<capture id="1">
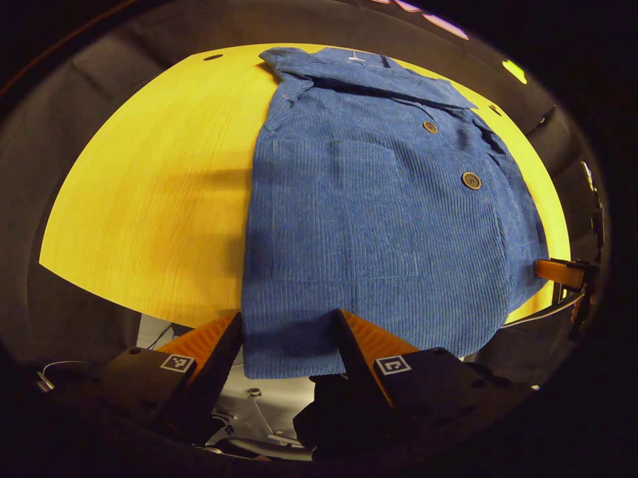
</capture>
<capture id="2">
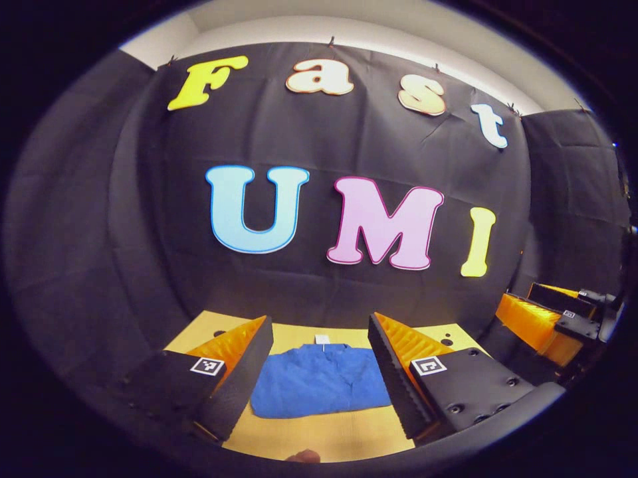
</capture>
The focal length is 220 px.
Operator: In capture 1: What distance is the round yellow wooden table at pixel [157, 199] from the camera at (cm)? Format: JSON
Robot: {"answer_cm": 16.4}
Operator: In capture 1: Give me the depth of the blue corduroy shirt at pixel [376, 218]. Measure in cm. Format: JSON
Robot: {"answer_cm": 16.4}
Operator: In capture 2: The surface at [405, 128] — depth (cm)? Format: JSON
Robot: {"answer_cm": 59.7}
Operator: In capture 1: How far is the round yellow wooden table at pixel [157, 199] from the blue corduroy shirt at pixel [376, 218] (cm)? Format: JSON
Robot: {"answer_cm": 20.7}
